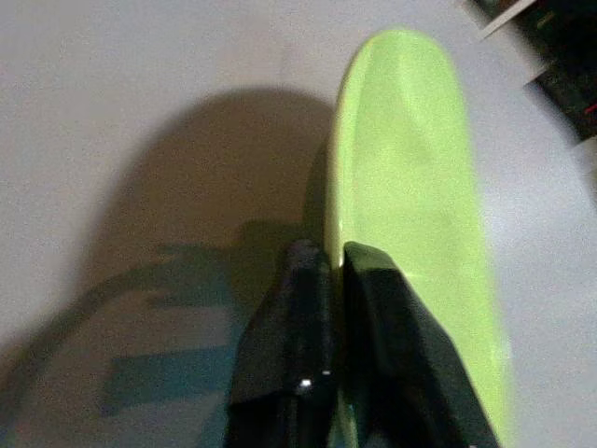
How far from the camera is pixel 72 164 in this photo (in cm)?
9.9

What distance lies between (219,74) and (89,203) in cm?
7.4

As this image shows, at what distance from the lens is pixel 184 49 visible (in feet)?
0.445

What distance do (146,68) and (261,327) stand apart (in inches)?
3.84

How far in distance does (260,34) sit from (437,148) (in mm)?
115

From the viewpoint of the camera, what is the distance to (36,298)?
0.273ft

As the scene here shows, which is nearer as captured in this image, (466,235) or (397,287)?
(397,287)

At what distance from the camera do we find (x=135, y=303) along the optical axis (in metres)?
0.095

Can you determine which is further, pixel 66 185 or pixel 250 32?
pixel 250 32

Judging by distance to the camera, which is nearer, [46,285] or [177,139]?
[46,285]

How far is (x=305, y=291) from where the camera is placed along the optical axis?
7.2 centimetres

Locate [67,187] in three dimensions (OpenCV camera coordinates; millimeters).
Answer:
(-59, -9, 96)

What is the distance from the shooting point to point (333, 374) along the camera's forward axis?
6.0 cm

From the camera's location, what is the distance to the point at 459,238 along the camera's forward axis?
0.222 meters

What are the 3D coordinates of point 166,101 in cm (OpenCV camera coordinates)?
(-4.5, -4.0, 12.6)

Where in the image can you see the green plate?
[402, 215]

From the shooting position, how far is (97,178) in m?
0.102
